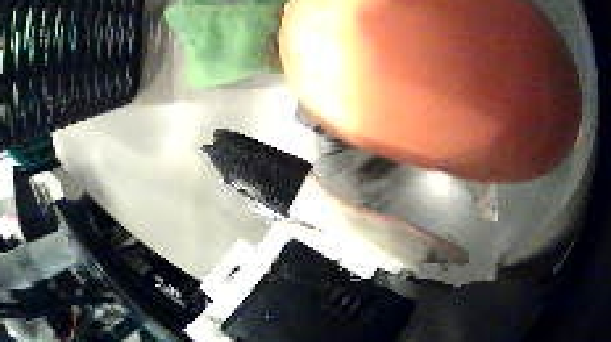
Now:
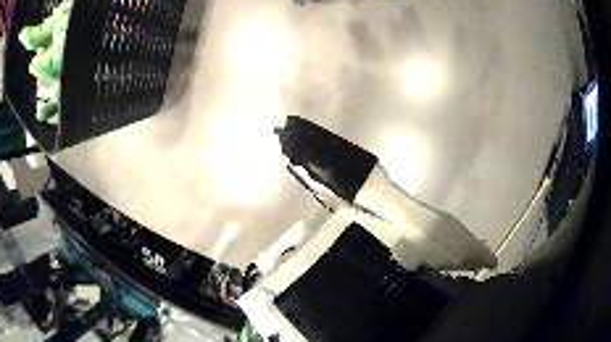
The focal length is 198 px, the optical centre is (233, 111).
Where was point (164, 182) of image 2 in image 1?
[156, 193]
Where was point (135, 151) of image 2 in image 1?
[119, 149]
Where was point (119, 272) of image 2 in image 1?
[126, 296]
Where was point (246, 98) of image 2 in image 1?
hidden
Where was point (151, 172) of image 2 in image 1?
[139, 178]
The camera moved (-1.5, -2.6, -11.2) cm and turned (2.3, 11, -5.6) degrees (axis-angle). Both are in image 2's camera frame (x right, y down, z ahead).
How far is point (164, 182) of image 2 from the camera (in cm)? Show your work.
In image 1: (156, 193)
Lens distortion: too large to triangulate
Depth ~ 26.6 cm
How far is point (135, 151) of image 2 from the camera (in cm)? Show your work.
In image 1: (119, 149)
Lens distortion: too large to triangulate
Depth ~ 28.0 cm
